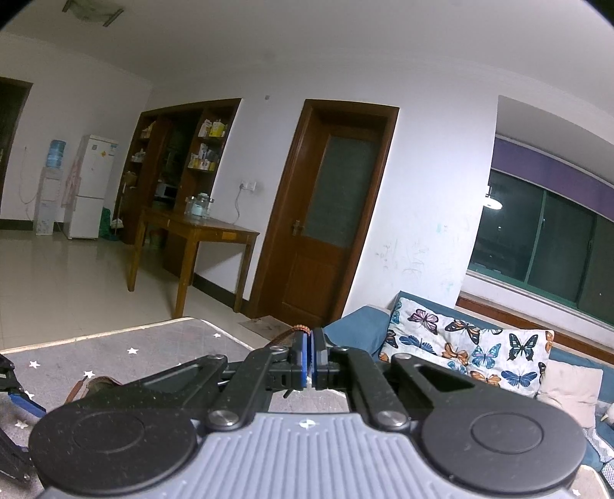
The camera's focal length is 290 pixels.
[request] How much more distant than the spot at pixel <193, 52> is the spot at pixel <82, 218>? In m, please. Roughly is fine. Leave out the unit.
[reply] 0.5
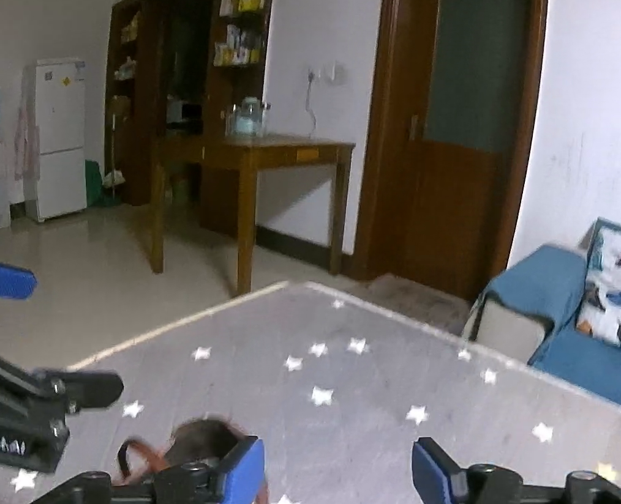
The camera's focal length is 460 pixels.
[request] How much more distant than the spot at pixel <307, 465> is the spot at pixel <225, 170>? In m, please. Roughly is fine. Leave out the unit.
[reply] 2.8
